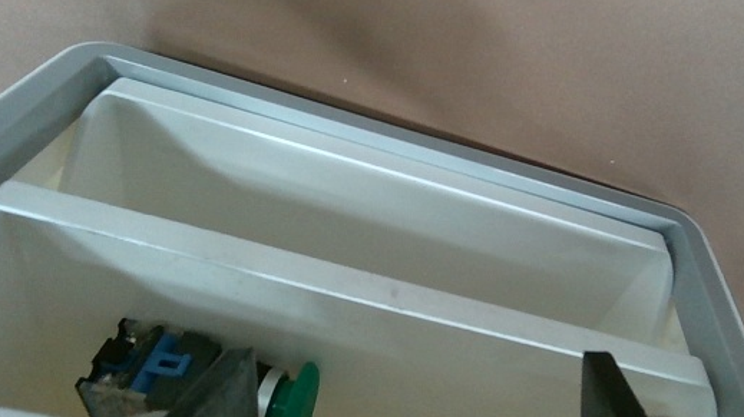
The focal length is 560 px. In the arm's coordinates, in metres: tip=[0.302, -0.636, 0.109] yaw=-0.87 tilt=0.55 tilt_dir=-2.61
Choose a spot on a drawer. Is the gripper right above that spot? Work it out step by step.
Drawer: at (422, 146)
Where the gripper would land: (431, 306)
Gap right in the image ~ -0.013 m
Gap up in the image ~ 0.015 m
Image right, in the arm's axes = (cos(yaw), sin(yaw)) = (cos(-0.87), sin(-0.87)) = (0.645, -0.764)
Image up, in the arm's axes = (-sin(yaw), cos(yaw)) = (0.764, 0.645)
Move = gap right * image right + gap up * image up = -0.013 * (0.645, -0.764) + 0.015 * (0.764, 0.645) = (0.003, 0.020) m
New position = tip + move = (0.302, -0.636) + (0.003, 0.020) = (0.305, -0.616) m
Length of the move = sqrt(0.003**2 + 0.020**2) = 0.02022 m
Lined up (within 0.02 m)? 0.02022 >= 0.02, so no
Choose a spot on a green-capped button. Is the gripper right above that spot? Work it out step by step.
Green-capped button: at (287, 410)
Where the gripper would land: (431, 306)
Gap right in the image ~ -0.051 m
Gap up in the image ~ -0.038 m
Image right, in the arm's axes = (cos(yaw), sin(yaw)) = (cos(-0.87), sin(-0.87)) = (0.645, -0.764)
Image up, in the arm's axes = (-sin(yaw), cos(yaw)) = (0.764, 0.645)
Move = gap right * image right + gap up * image up = -0.051 * (0.645, -0.764) + (-0.038) * (0.764, 0.645) = (-0.062, 0.014) m
New position = tip + move = (0.302, -0.636) + (-0.062, 0.014) = (0.240, -0.622) m
Length of the move = sqrt((-0.062)**2 + 0.014**2) = 0.064 m
Lined up (within 0.02 m)? 0.064 >= 0.02, so no
